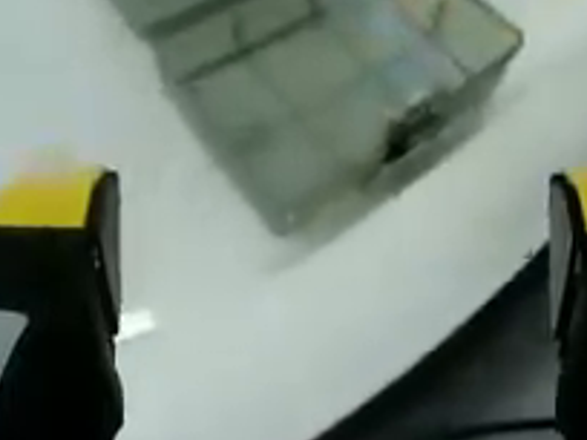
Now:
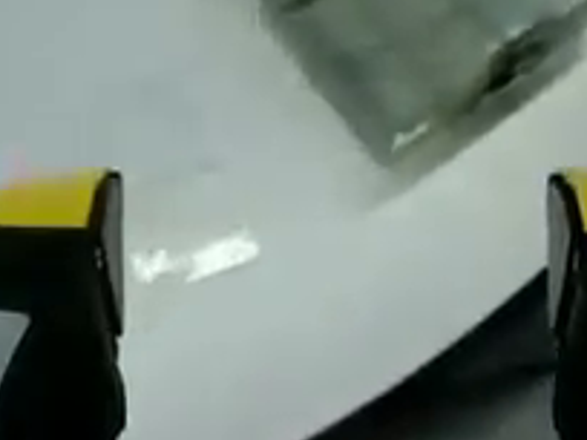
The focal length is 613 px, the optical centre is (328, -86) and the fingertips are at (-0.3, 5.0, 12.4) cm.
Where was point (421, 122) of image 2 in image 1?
[318, 194]
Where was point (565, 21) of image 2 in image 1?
[460, 93]
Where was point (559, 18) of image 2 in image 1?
[452, 91]
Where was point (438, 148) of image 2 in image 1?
[335, 219]
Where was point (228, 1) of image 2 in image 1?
[128, 72]
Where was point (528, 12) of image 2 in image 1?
[428, 80]
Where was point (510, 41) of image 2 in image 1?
[408, 111]
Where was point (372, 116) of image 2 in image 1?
[268, 189]
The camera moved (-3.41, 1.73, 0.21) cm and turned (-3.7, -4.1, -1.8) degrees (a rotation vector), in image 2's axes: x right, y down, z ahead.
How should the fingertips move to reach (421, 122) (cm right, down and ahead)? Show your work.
Match in image 1: (318, 194)
Lens distortion: too large to triangulate
Estimated depth ≈ 25.1 cm
Right of the camera ≈ 4.0 cm
Down from the camera ≈ 9.0 cm
From the fingertips = (right, down, depth) − fingertips = (4.0, 9.0, 25.1) − (-0.3, 5.0, 12.4) = (4.3, 4.0, 12.7) cm
Is that point where the fingertips would close? no
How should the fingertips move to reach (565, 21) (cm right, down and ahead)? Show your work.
Match in image 1: (460, 93)
Lens distortion: too large to triangulate
Estimated depth ≈ 28.6 cm
Right of the camera ≈ 11.8 cm
Down from the camera ≈ 5.4 cm
From the fingertips = (right, down, depth) − fingertips = (11.8, 5.4, 28.6) − (-0.3, 5.0, 12.4) = (12.1, 0.4, 16.2) cm
Is that point where the fingertips would close? no
